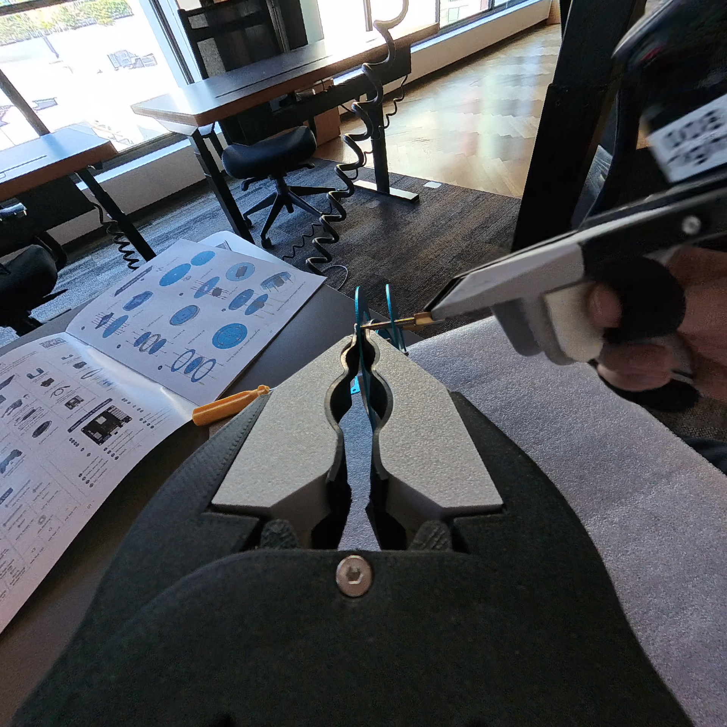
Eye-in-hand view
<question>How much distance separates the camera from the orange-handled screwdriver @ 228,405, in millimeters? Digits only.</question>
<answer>267</answer>
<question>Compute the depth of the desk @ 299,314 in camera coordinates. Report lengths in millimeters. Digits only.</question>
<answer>351</answer>
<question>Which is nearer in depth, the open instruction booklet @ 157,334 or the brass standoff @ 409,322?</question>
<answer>brass standoff</answer>
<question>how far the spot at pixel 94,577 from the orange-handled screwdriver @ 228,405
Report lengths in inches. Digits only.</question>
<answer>5.6</answer>
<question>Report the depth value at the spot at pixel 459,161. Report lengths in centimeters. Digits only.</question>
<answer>223.4</answer>
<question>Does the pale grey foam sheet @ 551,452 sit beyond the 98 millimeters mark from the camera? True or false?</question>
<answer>True</answer>
